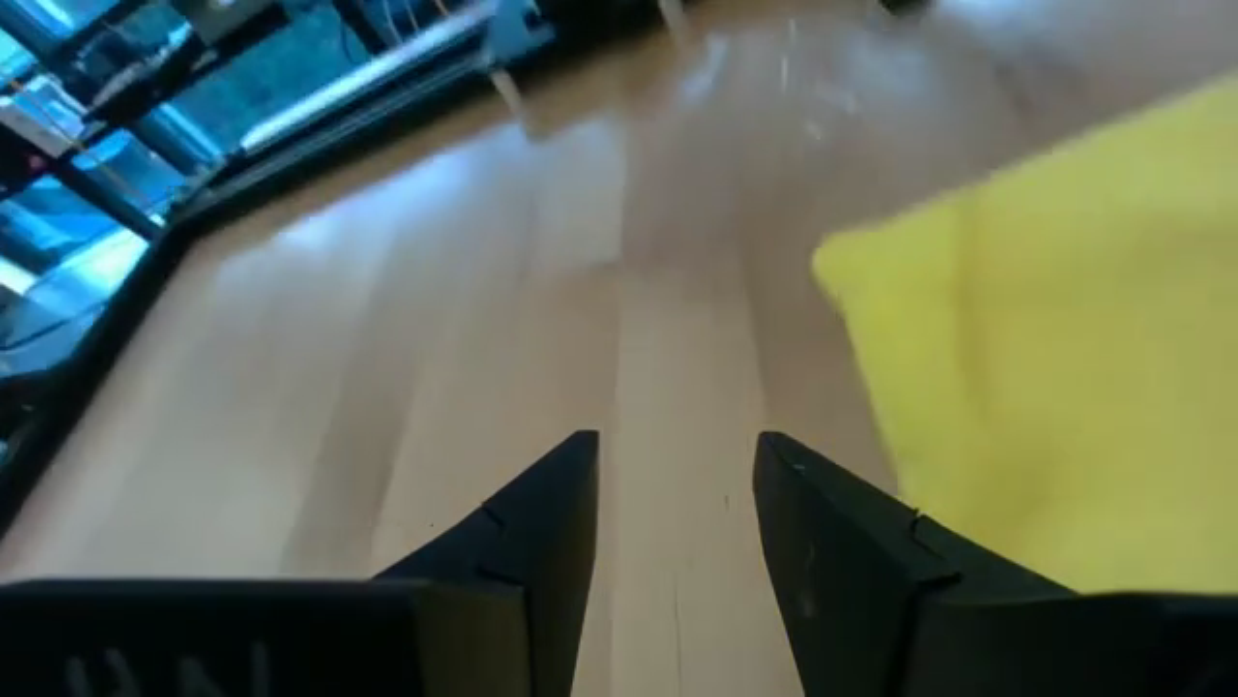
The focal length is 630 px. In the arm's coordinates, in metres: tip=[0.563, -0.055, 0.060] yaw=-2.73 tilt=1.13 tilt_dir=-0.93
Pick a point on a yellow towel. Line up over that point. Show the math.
Yellow towel: at (1045, 330)
Where the gripper would land: (778, 588)
Offset right in the image ≈ 0.074 m
Offset up in the image ≈ 0.041 m
Image right, in the arm's axes = (cos(yaw), sin(yaw)) = (cos(-2.73), sin(-2.73)) = (-0.916, -0.400)
Image up, in the arm's axes = (-sin(yaw), cos(yaw)) = (0.400, -0.916)
Move = offset right × image right + offset up × image up = 0.074 × (-0.916, -0.400) + 0.041 × (0.400, -0.916) = (-0.051, -0.067) m
New position = tip + move = (0.563, -0.055) + (-0.051, -0.067) = (0.512, -0.122) m
Length of the move = √((-0.051)² + (-0.067)²) = 0.084 m
Lined up to begin with (within 0.02 m)? 0.084 ≥ 0.02, so no
